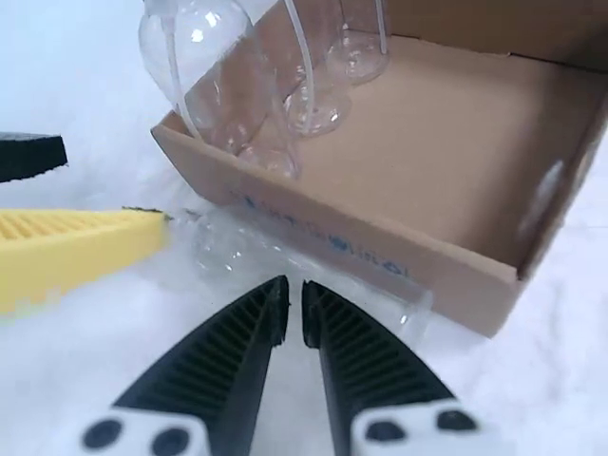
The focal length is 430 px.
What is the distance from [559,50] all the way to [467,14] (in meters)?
0.053

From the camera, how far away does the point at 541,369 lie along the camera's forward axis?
165 millimetres

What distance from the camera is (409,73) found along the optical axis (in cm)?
26.3

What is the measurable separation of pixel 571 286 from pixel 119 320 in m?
0.205

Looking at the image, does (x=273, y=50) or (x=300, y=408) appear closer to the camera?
(x=300, y=408)

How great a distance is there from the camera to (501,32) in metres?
0.240

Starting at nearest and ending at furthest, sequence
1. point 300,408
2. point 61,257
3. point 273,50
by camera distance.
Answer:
point 61,257 < point 300,408 < point 273,50

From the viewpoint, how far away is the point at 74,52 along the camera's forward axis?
32.2 centimetres

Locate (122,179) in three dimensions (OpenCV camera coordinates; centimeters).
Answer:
(-10.8, -2.8, 24.4)

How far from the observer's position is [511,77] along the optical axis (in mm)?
244

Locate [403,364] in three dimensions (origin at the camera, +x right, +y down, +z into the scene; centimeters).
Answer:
(2.1, 3.1, 9.8)

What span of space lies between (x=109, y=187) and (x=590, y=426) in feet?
0.823

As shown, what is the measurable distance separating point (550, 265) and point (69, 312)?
0.228 meters

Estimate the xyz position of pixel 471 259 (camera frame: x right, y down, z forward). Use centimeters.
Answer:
(5.0, 1.0, 13.5)

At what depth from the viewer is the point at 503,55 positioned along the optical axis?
0.826ft

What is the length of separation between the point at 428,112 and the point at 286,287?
0.154 metres

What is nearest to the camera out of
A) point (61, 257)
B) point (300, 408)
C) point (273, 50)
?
point (61, 257)

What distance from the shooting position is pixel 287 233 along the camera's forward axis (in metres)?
0.191

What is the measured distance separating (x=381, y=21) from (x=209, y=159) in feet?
0.515

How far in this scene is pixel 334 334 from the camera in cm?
11.4

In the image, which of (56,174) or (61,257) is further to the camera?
(56,174)

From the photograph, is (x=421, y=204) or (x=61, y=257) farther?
(x=421, y=204)

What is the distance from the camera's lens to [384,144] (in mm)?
241
